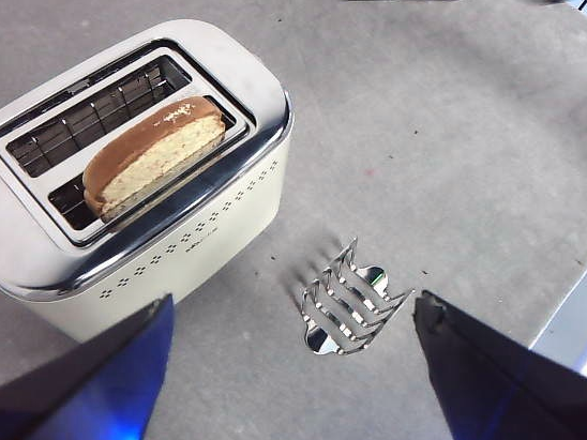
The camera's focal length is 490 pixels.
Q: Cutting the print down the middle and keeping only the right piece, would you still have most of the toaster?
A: no
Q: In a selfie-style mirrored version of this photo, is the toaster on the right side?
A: yes
